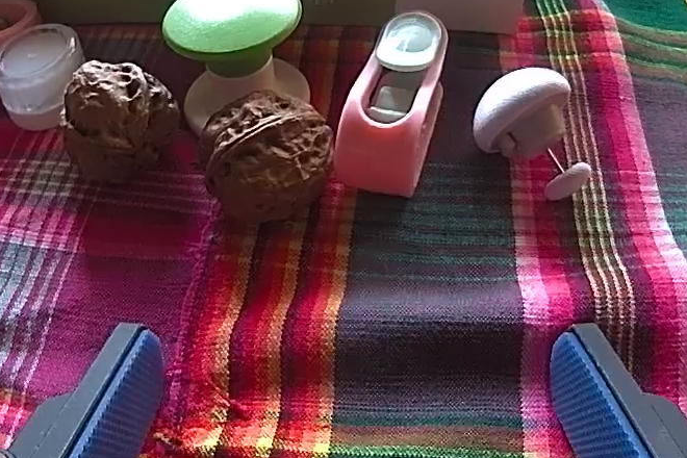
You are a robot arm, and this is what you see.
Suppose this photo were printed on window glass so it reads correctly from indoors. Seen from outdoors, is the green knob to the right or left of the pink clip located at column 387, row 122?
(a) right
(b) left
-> (a)
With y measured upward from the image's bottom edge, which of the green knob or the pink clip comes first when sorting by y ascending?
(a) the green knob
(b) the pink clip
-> (b)
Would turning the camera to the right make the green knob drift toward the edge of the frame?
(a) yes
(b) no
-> (a)
